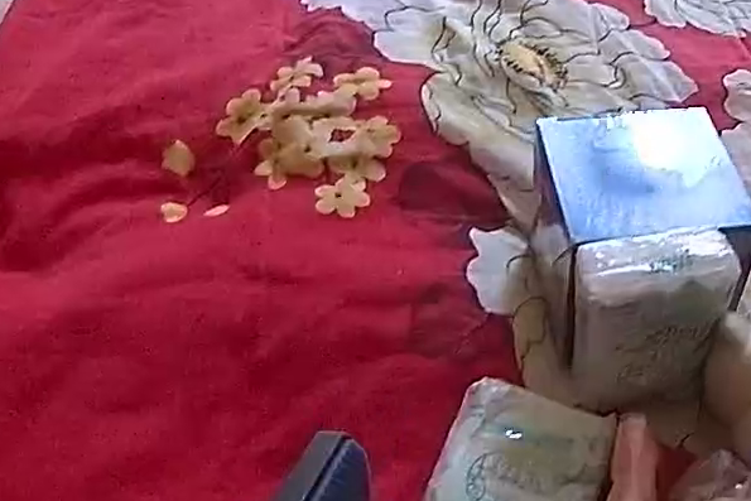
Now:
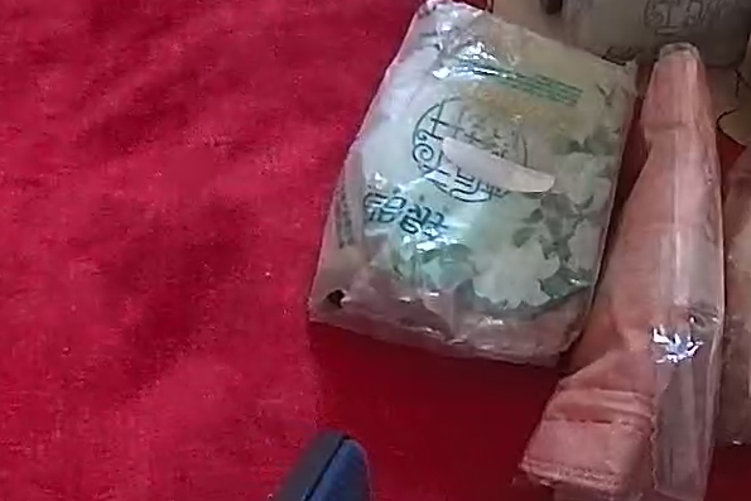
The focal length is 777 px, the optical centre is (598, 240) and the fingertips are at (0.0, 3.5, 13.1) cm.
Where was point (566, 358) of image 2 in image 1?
out of view
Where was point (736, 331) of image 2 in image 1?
out of view
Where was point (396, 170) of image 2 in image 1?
[457, 500]
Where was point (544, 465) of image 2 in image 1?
out of view
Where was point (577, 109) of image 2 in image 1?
[571, 454]
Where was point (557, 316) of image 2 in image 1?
out of view
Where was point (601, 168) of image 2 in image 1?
[585, 494]
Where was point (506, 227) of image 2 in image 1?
out of view
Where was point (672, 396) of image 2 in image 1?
out of view
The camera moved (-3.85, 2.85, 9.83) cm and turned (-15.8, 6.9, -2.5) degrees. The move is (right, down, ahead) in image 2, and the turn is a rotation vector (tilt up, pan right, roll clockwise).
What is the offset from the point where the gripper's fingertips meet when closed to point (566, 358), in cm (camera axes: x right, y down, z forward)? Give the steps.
Match in image 1: out of view, so can't triangulate
Depth by eye: about 15.6 cm
Right of the camera = (x - centre x) * depth / focal length = (566 - 598) * 15.6 / 777 = -0.6 cm
Down from the camera = (y - centre y) * depth / focal length = (358 - 240) * 15.6 / 777 = 2.4 cm
Offset = (right, down, depth) - fingertips = (-0.6, 2.4, 15.6) - (0.0, 3.5, 13.1) = (-0.6, -1.1, 2.5) cm
Between the fingers? no
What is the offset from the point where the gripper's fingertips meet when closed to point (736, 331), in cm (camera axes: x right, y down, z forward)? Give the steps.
Match in image 1: out of view, so can't triangulate
Depth by eye: about 14.1 cm
Right of the camera = (x - centre x) * depth / focal length = (736 - 598) * 14.1 / 777 = 2.5 cm
Down from the camera = (y - centre y) * depth / focal length = (331 - 240) * 14.1 / 777 = 1.7 cm
Offset = (right, down, depth) - fingertips = (2.5, 1.7, 14.1) - (0.0, 3.5, 13.1) = (2.5, -1.8, 1.0) cm
Between the fingers? maybe
